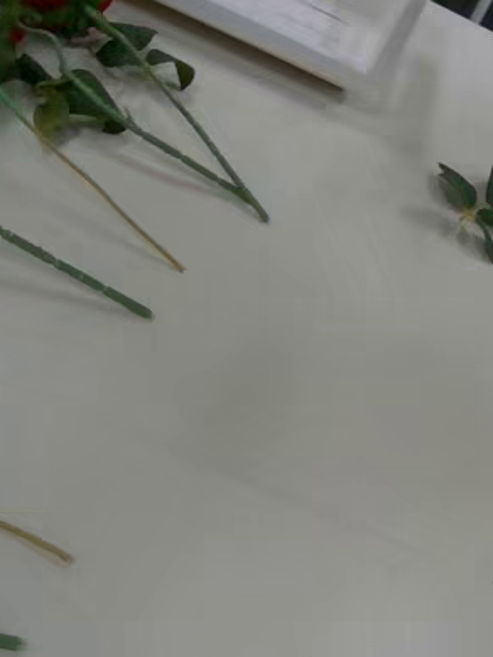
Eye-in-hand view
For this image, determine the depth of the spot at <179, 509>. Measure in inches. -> 13.2 inches.
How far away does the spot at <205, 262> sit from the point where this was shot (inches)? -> 18.5 inches.
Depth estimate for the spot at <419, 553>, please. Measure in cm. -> 35.8 centimeters.
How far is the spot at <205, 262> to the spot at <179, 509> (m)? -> 0.192 meters.
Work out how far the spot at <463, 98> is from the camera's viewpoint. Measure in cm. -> 79.4 centimeters.
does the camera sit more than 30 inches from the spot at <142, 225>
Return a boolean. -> False
